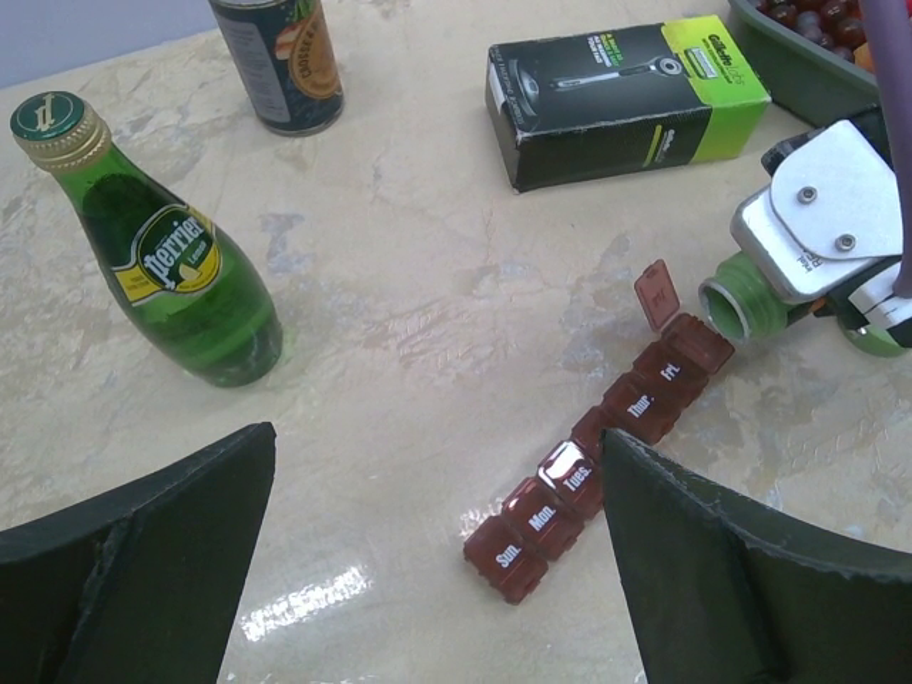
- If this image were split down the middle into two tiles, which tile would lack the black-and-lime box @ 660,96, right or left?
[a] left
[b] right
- [a] left
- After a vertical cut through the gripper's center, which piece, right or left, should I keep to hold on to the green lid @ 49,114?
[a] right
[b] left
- [b] left
